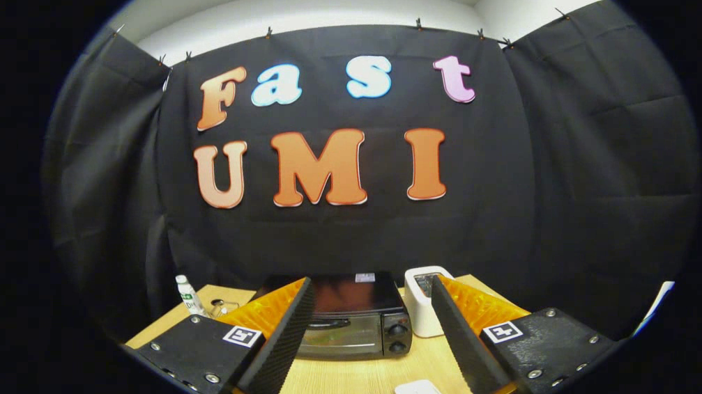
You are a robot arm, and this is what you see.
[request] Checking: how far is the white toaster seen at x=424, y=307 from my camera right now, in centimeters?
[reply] 42.6 centimeters
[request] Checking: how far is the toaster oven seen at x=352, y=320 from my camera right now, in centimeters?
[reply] 34.4 centimeters
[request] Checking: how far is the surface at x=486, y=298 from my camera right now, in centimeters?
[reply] 9.7 centimeters
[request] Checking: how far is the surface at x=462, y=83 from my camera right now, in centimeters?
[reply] 79.7 centimeters
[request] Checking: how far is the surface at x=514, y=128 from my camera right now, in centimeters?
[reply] 78.1 centimeters
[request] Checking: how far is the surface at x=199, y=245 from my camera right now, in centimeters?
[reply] 89.5 centimeters
